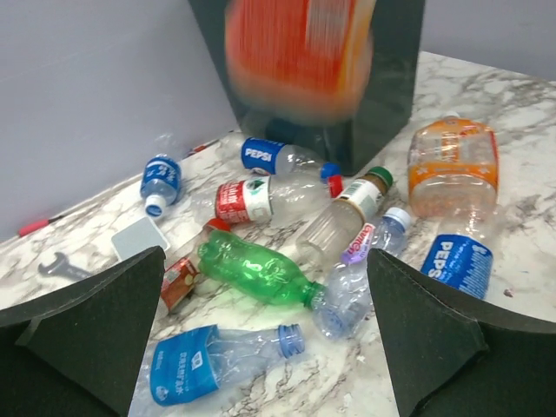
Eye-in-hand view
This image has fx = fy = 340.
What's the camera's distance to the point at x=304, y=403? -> Around 12.7 inches.
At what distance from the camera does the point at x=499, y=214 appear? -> Around 17.1 inches.
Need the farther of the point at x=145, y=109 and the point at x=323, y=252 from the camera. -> The point at x=145, y=109.
